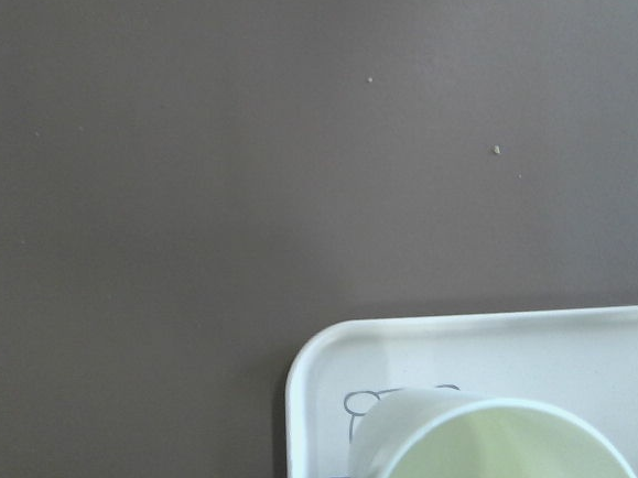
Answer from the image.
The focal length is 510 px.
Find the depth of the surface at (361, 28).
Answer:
0.281m
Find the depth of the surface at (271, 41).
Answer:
0.274m
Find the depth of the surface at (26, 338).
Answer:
0.241m
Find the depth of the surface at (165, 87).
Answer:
0.264m
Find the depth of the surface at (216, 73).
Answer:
0.268m
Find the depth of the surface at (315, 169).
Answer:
0.268m
